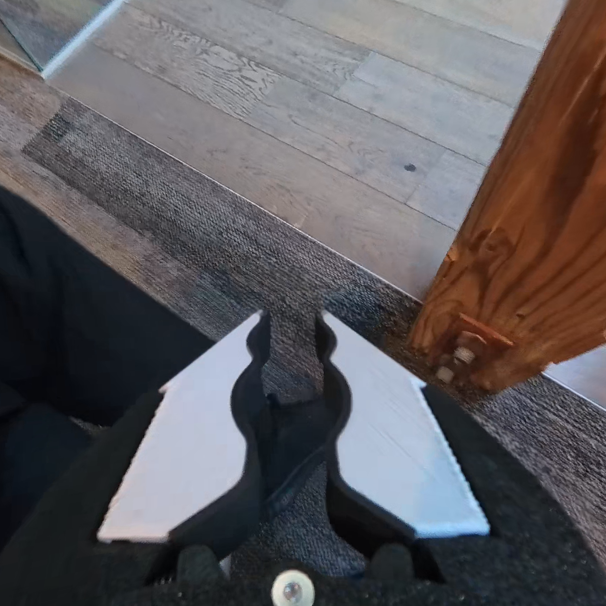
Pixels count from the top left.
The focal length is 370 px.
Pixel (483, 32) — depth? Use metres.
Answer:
It's 0.991 metres away.
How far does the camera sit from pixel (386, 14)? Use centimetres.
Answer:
I'd say 105.8 centimetres.
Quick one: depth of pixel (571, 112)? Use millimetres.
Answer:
Roughly 247 millimetres from the viewpoint.
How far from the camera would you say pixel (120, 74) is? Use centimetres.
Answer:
Close to 110.5 centimetres.
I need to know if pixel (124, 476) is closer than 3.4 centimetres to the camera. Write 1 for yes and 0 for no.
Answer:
0
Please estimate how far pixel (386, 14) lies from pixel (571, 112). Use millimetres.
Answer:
Best guess: 1004 millimetres.
